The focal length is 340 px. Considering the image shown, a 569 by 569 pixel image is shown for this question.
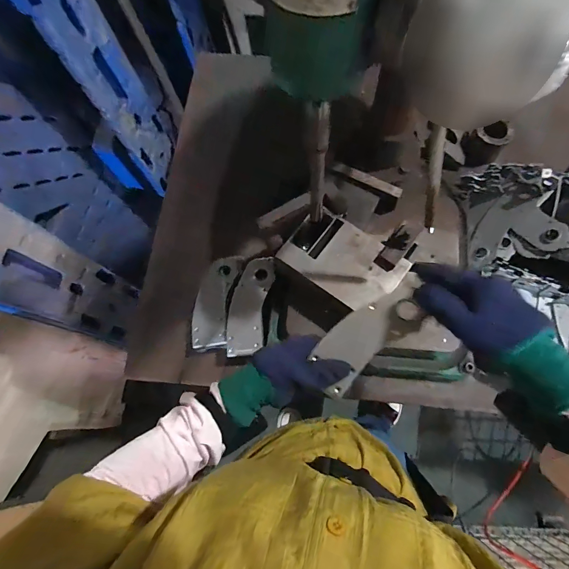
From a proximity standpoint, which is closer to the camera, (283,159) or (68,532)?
(68,532)

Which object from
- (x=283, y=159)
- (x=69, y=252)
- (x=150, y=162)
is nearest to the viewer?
(x=69, y=252)

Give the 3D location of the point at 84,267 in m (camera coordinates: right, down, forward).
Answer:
(-0.407, -0.030, 0.751)

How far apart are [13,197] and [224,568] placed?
788mm

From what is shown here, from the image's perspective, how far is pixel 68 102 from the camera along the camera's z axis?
31.91 inches

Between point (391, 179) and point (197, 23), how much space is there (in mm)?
846

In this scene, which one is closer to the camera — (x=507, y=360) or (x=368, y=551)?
(x=368, y=551)

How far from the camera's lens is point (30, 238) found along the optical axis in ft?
2.052

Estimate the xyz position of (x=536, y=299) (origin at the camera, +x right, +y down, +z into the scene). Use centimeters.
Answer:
(45.1, 2.7, 56.6)

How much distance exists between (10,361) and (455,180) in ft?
3.394

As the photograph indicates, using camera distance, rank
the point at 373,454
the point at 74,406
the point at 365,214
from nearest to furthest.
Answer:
the point at 373,454, the point at 365,214, the point at 74,406

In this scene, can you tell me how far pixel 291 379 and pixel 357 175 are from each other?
406mm

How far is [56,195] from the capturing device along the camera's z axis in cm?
81.5

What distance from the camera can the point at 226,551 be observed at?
0.201 metres

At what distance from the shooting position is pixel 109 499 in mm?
317

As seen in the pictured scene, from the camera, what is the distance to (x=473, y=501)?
1.145m

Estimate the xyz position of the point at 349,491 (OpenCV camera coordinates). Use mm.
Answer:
(53, 164, 255)

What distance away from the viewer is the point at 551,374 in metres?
0.261

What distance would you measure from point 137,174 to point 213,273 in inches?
20.45

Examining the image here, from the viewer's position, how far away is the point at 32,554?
0.822 feet

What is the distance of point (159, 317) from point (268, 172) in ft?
1.282

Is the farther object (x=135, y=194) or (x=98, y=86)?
(x=135, y=194)

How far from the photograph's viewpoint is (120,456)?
1.230 ft
